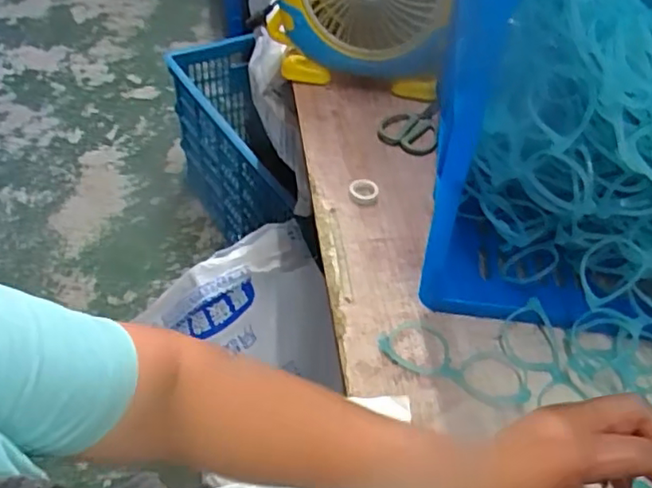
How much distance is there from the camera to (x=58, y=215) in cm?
172.3

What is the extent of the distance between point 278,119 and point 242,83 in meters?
0.756

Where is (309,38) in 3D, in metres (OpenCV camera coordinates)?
(-0.023, -0.284, 0.837)

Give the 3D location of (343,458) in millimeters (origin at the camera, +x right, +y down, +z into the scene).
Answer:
(10, 126, 354)

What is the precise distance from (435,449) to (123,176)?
5.430 ft

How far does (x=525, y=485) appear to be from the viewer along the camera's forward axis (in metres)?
0.309

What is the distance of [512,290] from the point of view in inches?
23.27

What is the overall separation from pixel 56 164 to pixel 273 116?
1.102 meters

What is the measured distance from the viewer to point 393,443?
35.0cm

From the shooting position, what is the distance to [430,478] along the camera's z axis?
0.337m

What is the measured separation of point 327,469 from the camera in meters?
0.357

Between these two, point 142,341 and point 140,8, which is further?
point 140,8

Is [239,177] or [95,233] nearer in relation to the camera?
[239,177]

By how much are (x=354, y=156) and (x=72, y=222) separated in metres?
1.185

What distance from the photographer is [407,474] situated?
0.342 m

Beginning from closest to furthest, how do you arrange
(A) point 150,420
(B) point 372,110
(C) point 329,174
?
(A) point 150,420
(C) point 329,174
(B) point 372,110

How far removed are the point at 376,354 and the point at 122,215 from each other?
4.294 ft

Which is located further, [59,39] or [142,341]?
[59,39]

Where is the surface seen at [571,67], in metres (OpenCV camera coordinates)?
(0.191, -0.138, 0.464)

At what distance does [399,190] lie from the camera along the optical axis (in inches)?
29.30

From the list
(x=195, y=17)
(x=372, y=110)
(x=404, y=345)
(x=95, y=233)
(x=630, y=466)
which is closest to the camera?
(x=630, y=466)

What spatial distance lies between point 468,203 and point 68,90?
1.835 metres

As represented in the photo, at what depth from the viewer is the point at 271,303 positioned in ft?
3.706
